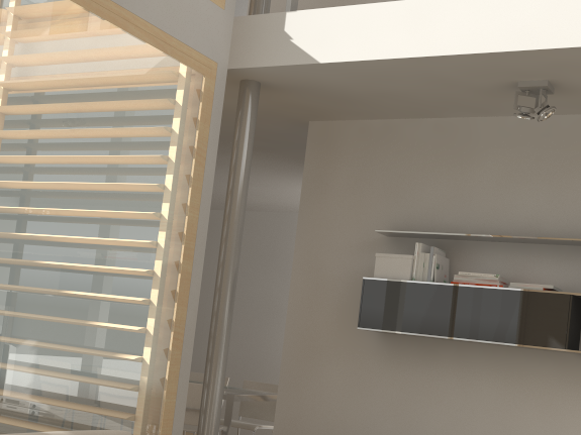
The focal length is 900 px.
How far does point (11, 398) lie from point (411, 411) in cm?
255

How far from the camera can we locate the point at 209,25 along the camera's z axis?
4.90 m

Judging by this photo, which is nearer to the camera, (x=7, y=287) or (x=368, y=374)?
(x=7, y=287)

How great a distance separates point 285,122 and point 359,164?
26.0 inches

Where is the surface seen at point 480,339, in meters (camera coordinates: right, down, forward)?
(1.04, 0.67, 4.92)

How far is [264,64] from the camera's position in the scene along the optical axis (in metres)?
4.95

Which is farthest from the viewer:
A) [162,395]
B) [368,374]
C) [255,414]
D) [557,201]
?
[255,414]

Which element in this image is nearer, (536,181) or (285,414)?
(536,181)

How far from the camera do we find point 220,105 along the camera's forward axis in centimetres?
502

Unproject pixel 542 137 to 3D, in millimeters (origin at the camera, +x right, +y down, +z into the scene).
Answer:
(1448, -455, 5278)

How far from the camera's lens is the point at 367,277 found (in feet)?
18.5

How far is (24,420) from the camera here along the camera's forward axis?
377 centimetres

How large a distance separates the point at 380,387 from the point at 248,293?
16.8ft

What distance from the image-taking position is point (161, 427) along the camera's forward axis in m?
4.62

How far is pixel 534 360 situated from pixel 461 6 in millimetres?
2001

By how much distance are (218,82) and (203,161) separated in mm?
462

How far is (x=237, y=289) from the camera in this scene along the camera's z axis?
10.5 m

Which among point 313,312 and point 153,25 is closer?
point 153,25

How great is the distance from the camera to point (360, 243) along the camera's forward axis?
225 inches

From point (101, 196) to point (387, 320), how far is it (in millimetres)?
1909

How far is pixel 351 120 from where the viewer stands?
5892mm

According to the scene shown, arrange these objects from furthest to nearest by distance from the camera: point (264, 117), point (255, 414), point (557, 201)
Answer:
point (255, 414) → point (264, 117) → point (557, 201)

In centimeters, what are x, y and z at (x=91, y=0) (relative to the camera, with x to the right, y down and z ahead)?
(-90, -98, 408)
